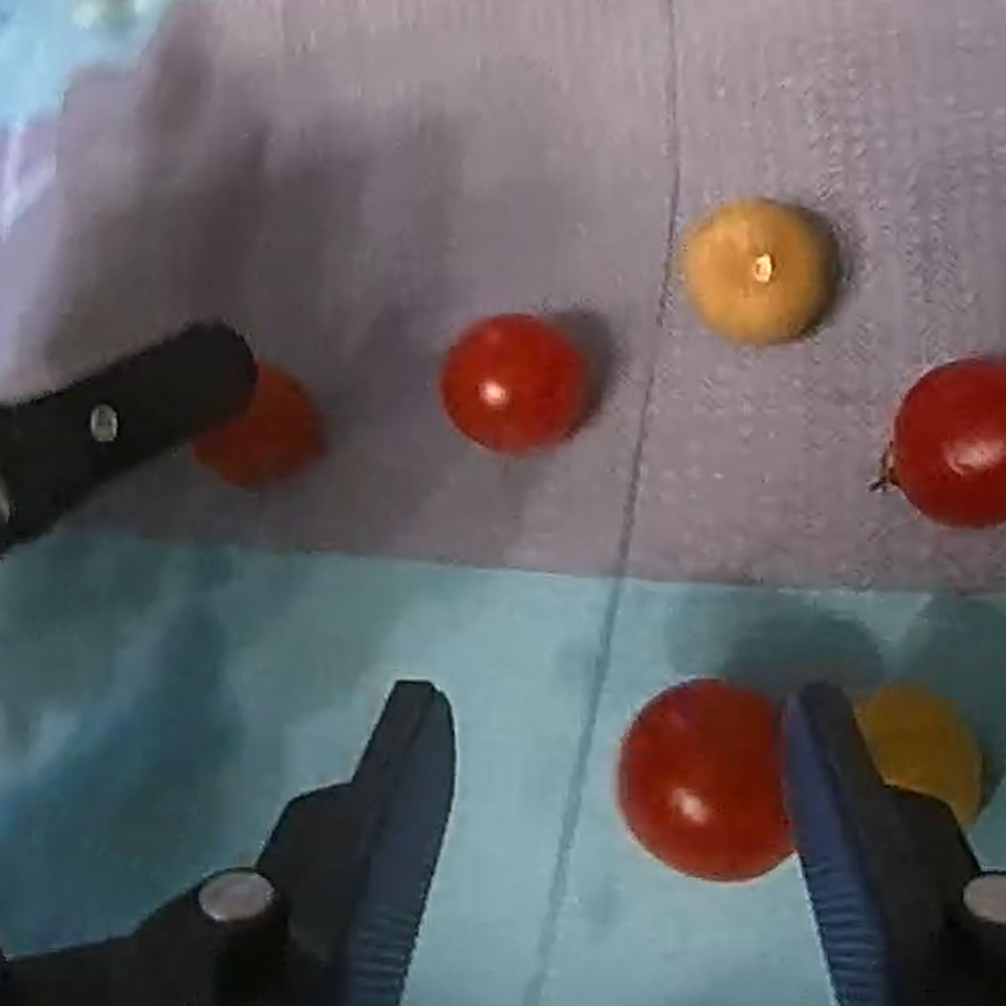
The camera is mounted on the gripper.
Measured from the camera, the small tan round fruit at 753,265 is 17 centimetres away.
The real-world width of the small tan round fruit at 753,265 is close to 3 centimetres.
